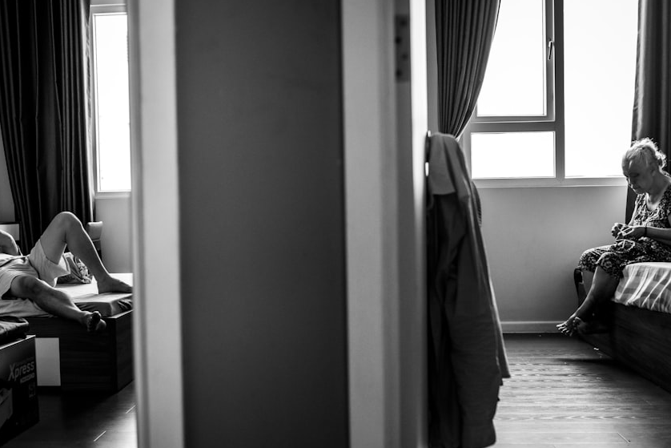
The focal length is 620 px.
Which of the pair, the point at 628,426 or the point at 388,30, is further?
the point at 628,426

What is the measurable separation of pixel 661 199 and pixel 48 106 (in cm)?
415

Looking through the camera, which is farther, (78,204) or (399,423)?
(78,204)

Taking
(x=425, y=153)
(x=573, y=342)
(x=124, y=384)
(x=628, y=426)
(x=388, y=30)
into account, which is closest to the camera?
(x=388, y=30)

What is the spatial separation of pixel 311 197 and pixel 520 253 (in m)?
3.59

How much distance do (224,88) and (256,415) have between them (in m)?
0.51

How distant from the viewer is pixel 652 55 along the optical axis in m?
4.12

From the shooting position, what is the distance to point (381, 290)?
0.93 metres

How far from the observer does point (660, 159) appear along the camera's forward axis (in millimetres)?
3566

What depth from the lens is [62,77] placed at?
4.54m

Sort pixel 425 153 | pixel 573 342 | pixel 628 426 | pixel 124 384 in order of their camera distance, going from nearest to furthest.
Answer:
pixel 425 153 < pixel 628 426 < pixel 124 384 < pixel 573 342

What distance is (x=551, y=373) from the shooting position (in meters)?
3.16

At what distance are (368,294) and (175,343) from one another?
0.31 metres

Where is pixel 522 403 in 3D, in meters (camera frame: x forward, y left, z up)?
(2.65, -0.80, -0.77)

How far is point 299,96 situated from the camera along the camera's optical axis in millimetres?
950

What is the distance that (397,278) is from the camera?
94 cm

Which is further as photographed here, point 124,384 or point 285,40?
point 124,384

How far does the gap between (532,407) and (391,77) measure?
6.80 ft

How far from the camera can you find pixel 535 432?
2.29 meters

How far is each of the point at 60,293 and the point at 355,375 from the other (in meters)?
2.30

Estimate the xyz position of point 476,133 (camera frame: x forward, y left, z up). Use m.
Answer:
(4.34, -0.98, 0.63)

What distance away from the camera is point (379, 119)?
3.01 ft

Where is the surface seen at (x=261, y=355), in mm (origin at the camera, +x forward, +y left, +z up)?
(962, 116, -206)
